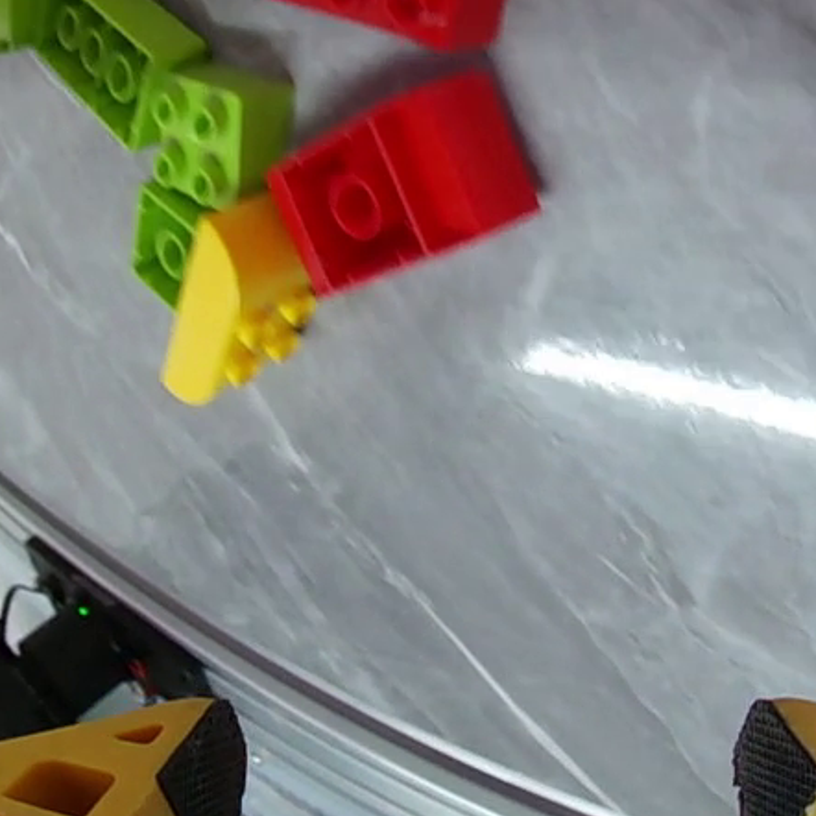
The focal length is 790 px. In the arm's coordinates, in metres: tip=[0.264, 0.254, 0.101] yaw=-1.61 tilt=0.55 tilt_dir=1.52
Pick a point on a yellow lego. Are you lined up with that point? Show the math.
Yellow lego: pixel (244, 303)
Spot straight below the gripper: (725, 419)
Gap right in the image ≈ -0.107 m
Gap up in the image ≈ 0.014 m
Image right, in the arm's axes = (cos(yaw), sin(yaw)) = (cos(-1.61), sin(-1.61)) = (-0.039, -0.999)
Image up, in the arm's axes = (-sin(yaw), cos(yaw)) = (0.999, -0.039)
Move = gap right × image right + gap up × image up = -0.107 × (-0.039, -0.999) + 0.014 × (0.999, -0.039) = (0.018, 0.106) m
Target = tip + move = (0.264, 0.254) + (0.018, 0.106) = (0.282, 0.360) m
Length of the move = √(0.018² + 0.106²) = 0.108 m
Lined up (within 0.02 m)? 0.108 ≥ 0.02, so no
